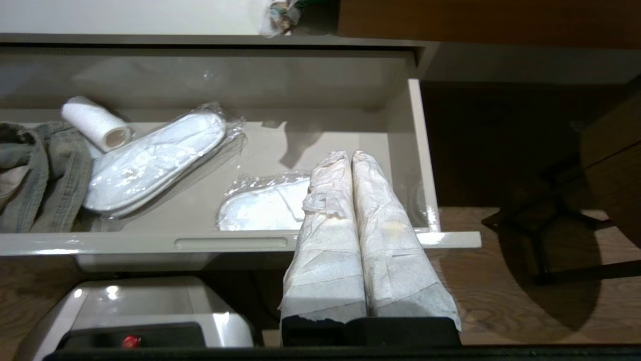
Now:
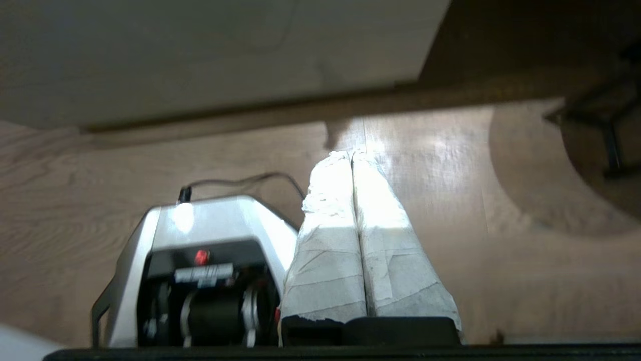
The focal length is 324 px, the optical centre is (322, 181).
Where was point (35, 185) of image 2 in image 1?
out of view
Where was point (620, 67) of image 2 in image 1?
[540, 186]
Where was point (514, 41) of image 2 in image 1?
[457, 153]
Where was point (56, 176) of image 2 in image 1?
out of view
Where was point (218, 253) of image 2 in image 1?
[150, 340]
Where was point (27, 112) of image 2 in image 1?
out of view
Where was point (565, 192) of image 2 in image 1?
[503, 294]
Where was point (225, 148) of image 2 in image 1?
hidden
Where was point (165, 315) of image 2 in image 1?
out of view
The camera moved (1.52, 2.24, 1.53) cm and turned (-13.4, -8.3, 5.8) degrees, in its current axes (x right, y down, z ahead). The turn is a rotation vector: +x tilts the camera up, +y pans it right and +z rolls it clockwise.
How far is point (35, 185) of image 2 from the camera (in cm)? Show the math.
Same point in image 1: out of view, so can't triangulate
Depth ≈ 105.2 cm
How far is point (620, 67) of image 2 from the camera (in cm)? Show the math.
Same point in image 1: (540, 186)
Lens distortion: small
Corrected for the turn = (540, 186) rotated by (13.4, 8.3, -5.8) degrees = (621, 76)
Shift in y = 76 − 67 = 9 px, too small to triangulate
Depth ≈ 86.5 cm
